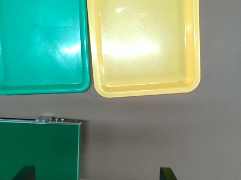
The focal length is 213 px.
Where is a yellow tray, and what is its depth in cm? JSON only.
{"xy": [142, 29], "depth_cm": 53.8}
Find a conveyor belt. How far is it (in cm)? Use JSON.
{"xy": [2, 146], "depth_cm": 50.7}
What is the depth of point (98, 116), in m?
0.568
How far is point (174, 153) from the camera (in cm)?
58.1
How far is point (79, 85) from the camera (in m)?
0.546
